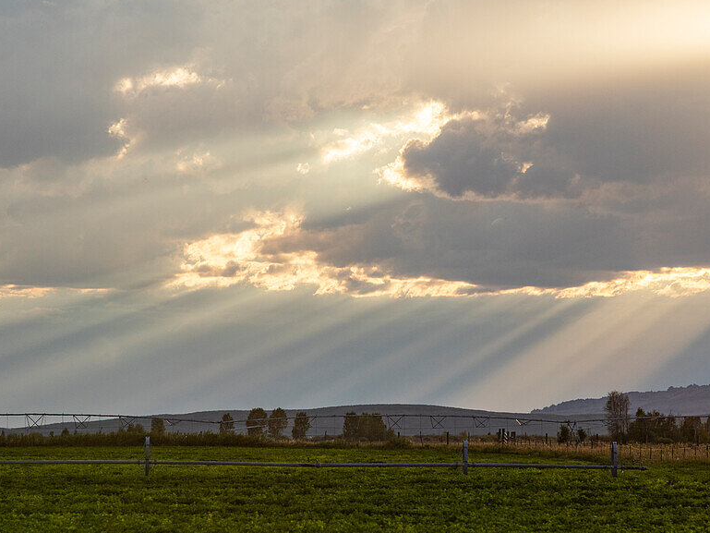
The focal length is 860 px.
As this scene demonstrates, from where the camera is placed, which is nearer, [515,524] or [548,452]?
[515,524]

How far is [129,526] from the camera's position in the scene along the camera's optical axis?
74.5 ft

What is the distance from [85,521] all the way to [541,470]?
21823 millimetres

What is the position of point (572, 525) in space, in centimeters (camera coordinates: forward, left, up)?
(2398, -602, -715)

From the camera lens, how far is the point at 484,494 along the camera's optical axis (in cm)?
2930

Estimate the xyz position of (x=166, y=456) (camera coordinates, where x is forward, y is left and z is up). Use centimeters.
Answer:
(5041, 1105, -1117)

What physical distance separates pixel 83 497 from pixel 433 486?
12169mm

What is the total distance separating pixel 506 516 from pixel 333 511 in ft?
16.6

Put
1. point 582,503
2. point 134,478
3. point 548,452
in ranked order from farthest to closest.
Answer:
point 548,452, point 134,478, point 582,503

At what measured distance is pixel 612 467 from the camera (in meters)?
34.4

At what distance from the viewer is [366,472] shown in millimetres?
36167

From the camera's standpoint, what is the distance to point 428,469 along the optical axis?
124 feet

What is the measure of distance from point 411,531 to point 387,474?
43.4 feet

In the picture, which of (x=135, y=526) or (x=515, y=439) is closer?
(x=135, y=526)

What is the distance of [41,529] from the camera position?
2230 centimetres

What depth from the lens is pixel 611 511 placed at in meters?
26.5

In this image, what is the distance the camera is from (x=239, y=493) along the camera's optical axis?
96.1 ft

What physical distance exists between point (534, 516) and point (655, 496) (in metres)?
6.96

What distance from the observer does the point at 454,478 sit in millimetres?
33657

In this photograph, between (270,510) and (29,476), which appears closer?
(270,510)

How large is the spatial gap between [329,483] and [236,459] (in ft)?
55.9

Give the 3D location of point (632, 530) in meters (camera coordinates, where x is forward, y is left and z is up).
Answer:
(23.25, -7.43, -7.08)

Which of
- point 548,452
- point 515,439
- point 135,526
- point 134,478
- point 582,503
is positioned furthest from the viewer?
point 515,439
